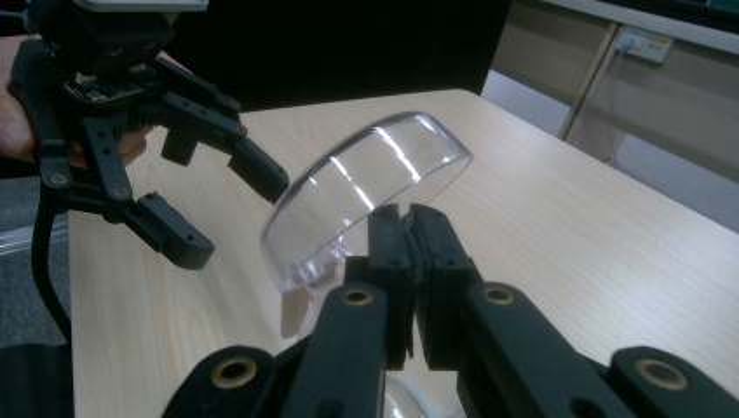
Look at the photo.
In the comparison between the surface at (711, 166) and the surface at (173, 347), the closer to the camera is the surface at (173, 347).
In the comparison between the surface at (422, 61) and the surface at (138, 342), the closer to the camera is the surface at (138, 342).
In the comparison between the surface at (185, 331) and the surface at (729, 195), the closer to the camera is the surface at (185, 331).
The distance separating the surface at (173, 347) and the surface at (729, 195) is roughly 66.5 inches.
